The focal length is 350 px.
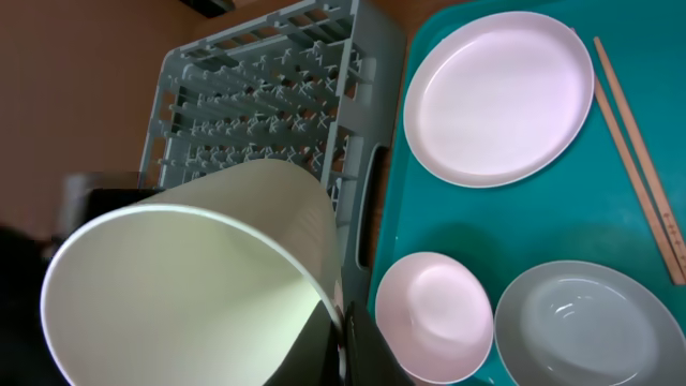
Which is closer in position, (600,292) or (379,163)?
(600,292)

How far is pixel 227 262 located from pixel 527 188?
11.86 inches

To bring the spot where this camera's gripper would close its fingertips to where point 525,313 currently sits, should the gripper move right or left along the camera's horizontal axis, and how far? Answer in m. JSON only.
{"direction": "right", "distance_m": 0.168}

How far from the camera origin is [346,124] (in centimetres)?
38.3

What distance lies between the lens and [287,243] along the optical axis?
0.079m

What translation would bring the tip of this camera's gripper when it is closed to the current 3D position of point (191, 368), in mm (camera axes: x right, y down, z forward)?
(-48, 23, 18)

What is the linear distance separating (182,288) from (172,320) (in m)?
0.011

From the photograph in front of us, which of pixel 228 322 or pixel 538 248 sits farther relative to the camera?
pixel 538 248

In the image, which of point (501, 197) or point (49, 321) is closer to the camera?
point (49, 321)

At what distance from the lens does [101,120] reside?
28.94 inches

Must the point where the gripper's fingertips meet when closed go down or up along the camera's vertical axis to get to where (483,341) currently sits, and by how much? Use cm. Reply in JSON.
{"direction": "down", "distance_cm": 9.9}

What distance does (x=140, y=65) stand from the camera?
0.784 meters

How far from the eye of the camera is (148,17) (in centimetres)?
78.8

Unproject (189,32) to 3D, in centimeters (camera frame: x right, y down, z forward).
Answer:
(-37.6, -39.6, 86.0)

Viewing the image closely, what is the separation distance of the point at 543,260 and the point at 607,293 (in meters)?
0.052

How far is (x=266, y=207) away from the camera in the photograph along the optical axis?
88 millimetres

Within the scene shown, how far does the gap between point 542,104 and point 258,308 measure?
32.4 centimetres

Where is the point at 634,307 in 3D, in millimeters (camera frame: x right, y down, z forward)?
(234, 92, 274)

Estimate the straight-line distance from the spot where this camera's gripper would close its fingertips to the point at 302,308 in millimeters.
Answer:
49

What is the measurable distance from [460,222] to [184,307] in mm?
312

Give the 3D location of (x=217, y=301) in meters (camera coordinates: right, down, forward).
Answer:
(-0.047, 0.042, 0.134)

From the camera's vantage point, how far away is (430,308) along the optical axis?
1.212ft

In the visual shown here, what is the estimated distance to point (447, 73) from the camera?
394mm

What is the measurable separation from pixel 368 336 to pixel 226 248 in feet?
0.302

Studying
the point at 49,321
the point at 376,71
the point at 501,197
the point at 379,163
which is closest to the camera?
the point at 49,321

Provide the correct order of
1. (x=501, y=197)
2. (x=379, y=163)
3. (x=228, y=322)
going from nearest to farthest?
1. (x=228, y=322)
2. (x=501, y=197)
3. (x=379, y=163)

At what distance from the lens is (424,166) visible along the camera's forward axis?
1.252 feet
